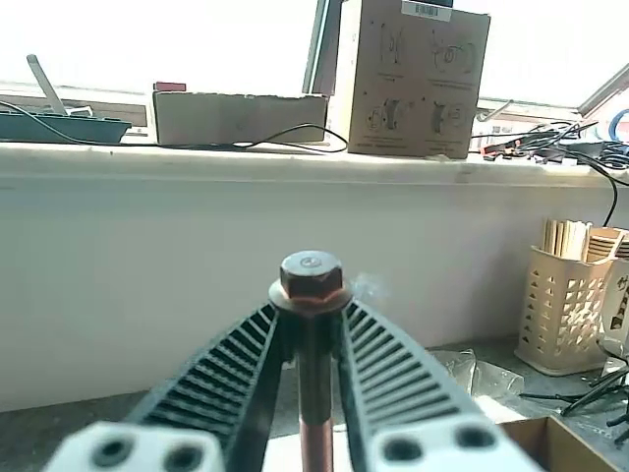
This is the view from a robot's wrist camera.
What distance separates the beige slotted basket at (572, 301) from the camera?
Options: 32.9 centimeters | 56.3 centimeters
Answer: 56.3 centimeters
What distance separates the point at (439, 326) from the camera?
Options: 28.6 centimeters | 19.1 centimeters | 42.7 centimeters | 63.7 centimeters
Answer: 63.7 centimeters
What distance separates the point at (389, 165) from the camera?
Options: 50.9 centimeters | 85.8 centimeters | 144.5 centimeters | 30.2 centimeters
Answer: 50.9 centimeters
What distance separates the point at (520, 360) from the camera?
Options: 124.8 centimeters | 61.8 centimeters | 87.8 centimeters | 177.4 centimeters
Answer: 61.8 centimeters
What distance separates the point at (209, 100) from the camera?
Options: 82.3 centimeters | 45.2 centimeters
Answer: 45.2 centimeters
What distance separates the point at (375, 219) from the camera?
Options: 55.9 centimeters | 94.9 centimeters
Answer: 55.9 centimeters
